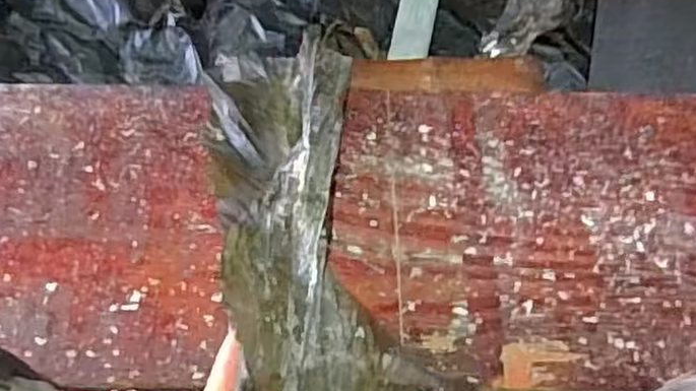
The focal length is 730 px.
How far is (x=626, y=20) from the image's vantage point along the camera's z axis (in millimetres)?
1038

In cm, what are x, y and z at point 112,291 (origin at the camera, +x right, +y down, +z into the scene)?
(-16.7, 6.9, 50.0)

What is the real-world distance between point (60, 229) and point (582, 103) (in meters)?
0.419

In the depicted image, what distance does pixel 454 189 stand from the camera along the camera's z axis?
565 millimetres

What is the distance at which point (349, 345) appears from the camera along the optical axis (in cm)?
43.9

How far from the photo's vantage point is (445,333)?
50.5 centimetres

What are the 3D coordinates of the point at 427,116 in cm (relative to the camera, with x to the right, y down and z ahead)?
(6.1, -6.0, 59.8)

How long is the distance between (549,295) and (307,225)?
0.597ft

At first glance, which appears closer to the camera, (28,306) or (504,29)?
(28,306)

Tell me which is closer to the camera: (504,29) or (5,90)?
(5,90)

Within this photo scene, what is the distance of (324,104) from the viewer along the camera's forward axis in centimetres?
56.6

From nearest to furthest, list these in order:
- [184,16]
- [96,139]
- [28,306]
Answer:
[28,306], [96,139], [184,16]

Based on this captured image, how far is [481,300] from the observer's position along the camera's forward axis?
52.0 cm

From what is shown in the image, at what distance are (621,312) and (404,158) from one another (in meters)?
0.193

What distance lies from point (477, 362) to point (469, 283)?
5.9 cm

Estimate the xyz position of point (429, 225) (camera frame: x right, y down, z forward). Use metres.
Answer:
(0.059, 0.025, 0.547)

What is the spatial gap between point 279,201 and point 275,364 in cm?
12.7

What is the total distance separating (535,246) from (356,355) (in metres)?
0.182

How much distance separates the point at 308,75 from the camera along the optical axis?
1.931 feet

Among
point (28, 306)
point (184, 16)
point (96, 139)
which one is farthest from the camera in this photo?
point (184, 16)

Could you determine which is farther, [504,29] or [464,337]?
[504,29]

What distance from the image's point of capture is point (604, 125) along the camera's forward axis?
0.606m

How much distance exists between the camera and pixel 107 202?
0.537 meters
